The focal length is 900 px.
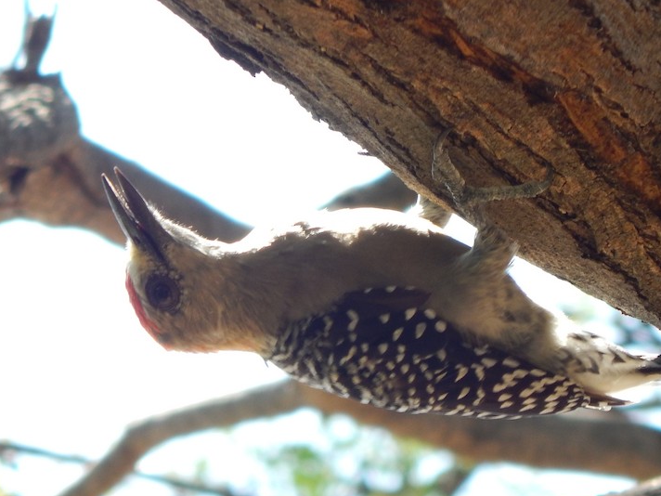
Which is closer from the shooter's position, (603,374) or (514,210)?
(514,210)

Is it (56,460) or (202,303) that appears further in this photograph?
(56,460)

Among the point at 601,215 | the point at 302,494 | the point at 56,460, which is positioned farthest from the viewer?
the point at 302,494

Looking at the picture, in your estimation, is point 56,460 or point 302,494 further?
point 302,494

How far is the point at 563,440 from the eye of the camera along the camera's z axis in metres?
6.89

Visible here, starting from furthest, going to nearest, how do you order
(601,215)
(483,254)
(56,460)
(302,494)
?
(302,494) → (56,460) → (483,254) → (601,215)

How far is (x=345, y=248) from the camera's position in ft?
14.4

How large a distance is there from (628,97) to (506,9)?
0.39m

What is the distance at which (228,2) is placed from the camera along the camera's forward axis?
2193 mm

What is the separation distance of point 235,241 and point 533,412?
251 centimetres

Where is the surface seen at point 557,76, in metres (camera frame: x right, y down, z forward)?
(0.56, -0.42, 2.25)

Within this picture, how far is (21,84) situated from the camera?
4.98 m

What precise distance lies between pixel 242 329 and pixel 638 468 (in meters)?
3.79

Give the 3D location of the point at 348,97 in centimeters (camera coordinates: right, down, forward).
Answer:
(5, -40, 243)

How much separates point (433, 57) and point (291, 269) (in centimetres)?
241

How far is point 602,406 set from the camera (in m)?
4.53

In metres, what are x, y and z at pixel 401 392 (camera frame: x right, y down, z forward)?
(0.34, 0.69, 4.26)

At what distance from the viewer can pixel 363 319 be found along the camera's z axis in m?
4.28

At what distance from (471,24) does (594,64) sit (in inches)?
12.8

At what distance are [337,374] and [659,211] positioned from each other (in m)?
2.28

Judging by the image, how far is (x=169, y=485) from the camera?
7.20m

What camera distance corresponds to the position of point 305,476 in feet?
27.8

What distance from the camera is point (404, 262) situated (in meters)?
4.29
